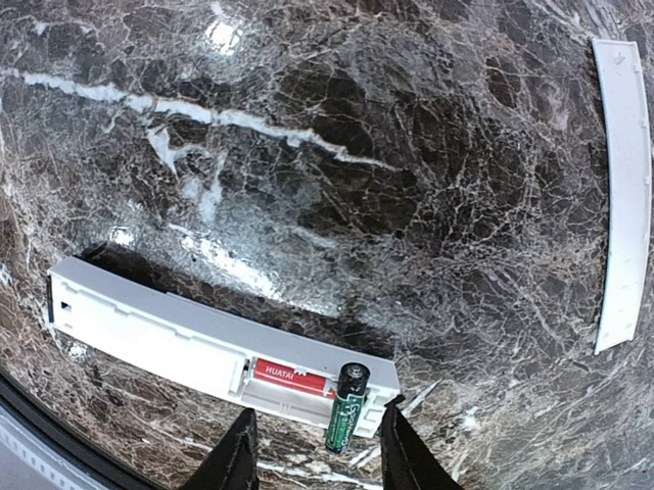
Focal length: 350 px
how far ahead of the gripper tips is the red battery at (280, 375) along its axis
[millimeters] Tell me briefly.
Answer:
Roughly 28 mm ahead of the tips.
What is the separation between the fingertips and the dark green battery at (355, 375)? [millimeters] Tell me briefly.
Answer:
Around 25 mm to the dark green battery at (355, 375).
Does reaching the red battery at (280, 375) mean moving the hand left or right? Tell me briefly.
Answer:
Should be left.
